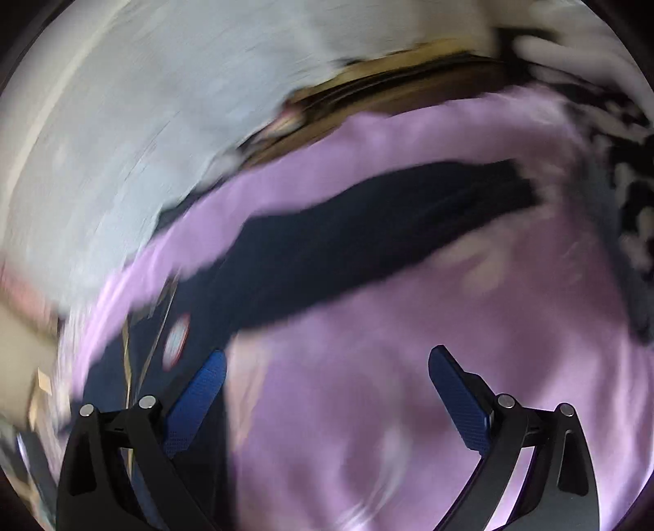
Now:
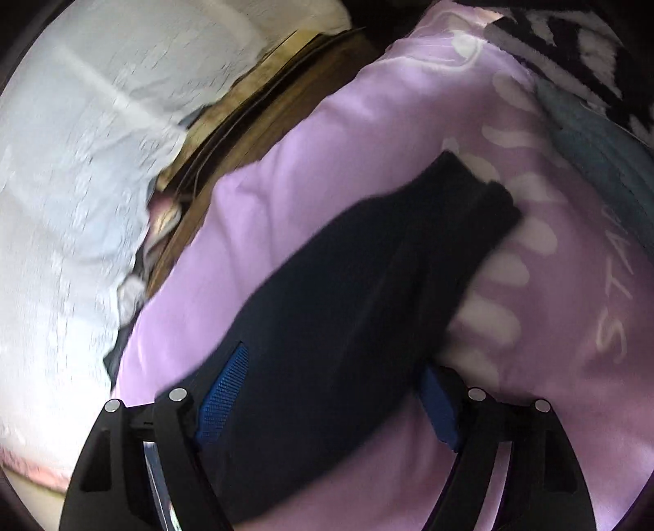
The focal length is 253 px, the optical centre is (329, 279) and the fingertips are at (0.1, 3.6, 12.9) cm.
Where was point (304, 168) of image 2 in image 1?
[428, 132]
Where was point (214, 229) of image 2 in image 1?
[346, 140]
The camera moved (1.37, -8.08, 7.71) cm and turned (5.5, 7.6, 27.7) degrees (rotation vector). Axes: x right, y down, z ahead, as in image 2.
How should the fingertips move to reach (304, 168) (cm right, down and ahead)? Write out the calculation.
In image 1: (428, 132)
Lens distortion: too large to triangulate
Estimated depth ≈ 16.3 cm
Right of the camera ≈ -1.7 cm
Down from the camera ≈ -7.7 cm
Offset = (right, down, depth) − fingertips = (-1.7, -7.7, 16.3) − (0.1, 3.6, 12.9) = (-1.8, -11.3, 3.4) cm
Between the fingers? no
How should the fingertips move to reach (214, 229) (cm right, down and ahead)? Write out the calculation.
In image 1: (346, 140)
Lens distortion: too large to triangulate
Estimated depth ≈ 21.1 cm
Right of the camera ≈ -10.4 cm
Down from the camera ≈ -4.6 cm
Offset = (right, down, depth) − fingertips = (-10.4, -4.6, 21.1) − (0.1, 3.6, 12.9) = (-10.5, -8.2, 8.2) cm
Between the fingers? no
